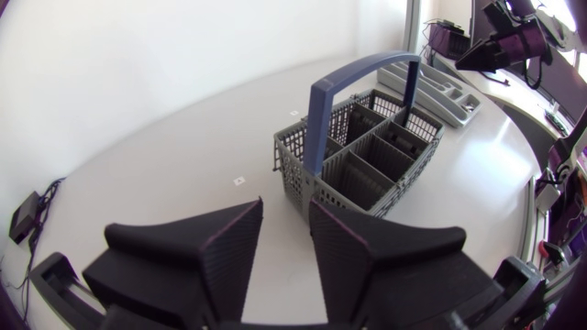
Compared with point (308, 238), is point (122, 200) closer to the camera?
No.
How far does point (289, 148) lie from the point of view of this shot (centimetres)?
~27.2 cm.
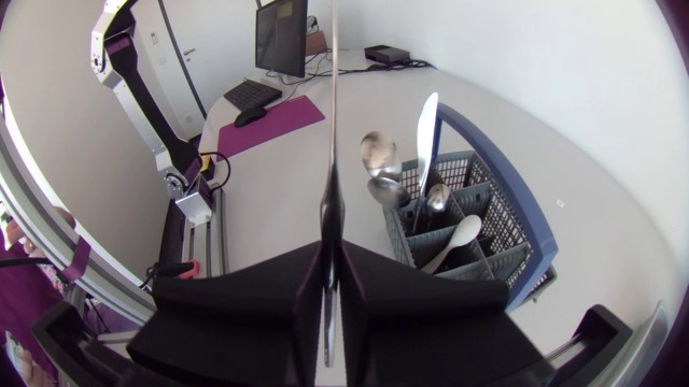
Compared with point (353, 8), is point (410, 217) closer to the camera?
Yes.
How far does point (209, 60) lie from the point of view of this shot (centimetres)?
~213.4 cm.
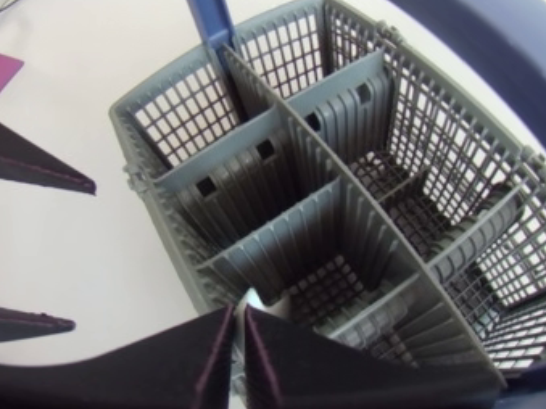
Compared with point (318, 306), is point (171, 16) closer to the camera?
No.
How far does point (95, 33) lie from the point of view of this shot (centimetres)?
~44.8 cm.
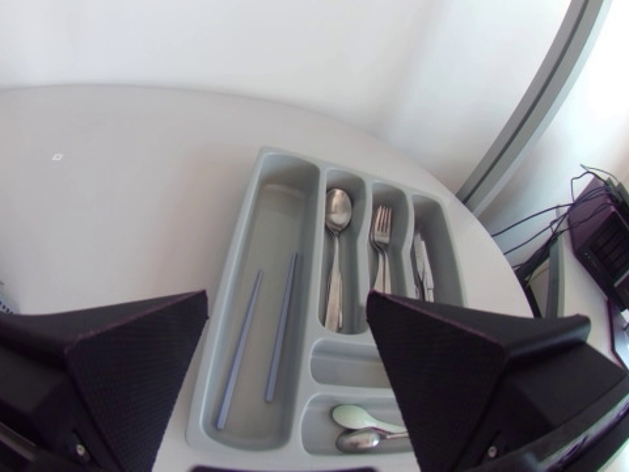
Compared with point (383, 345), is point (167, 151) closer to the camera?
No.
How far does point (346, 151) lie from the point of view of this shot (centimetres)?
~54.6 cm.
